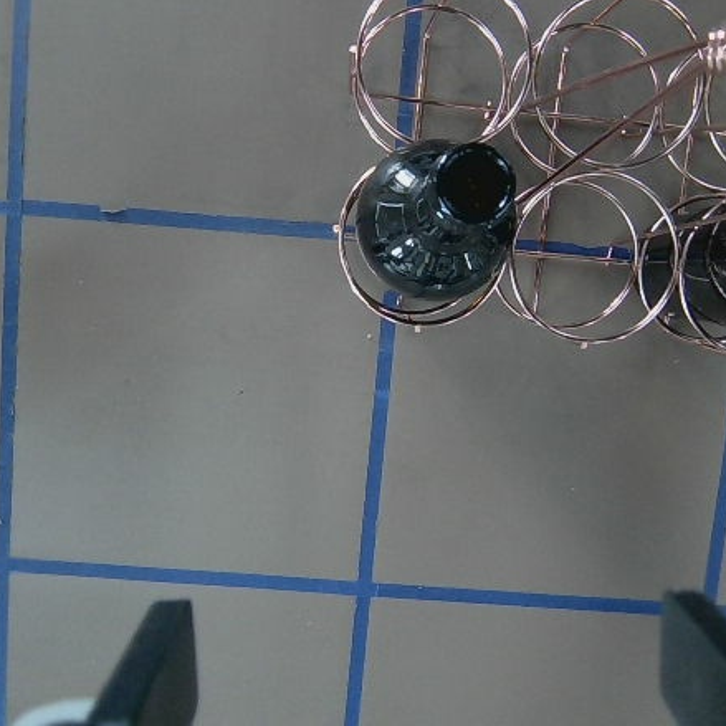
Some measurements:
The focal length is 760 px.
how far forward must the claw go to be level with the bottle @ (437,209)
Approx. 0.093 metres
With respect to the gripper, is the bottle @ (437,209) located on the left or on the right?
Right
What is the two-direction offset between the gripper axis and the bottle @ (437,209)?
Right 0.010 metres, up 0.089 metres
